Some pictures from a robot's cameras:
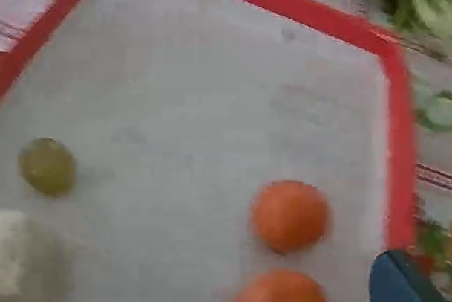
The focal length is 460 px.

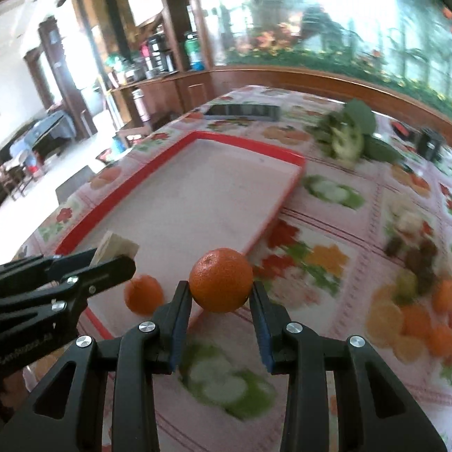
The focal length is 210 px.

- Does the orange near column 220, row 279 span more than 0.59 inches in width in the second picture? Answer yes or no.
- Yes
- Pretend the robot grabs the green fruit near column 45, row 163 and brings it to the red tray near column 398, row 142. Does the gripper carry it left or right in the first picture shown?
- Right
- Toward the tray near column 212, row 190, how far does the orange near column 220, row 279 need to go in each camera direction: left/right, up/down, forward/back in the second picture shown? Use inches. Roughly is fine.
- Left: 0 inches, up: 3 inches, forward: 7 inches
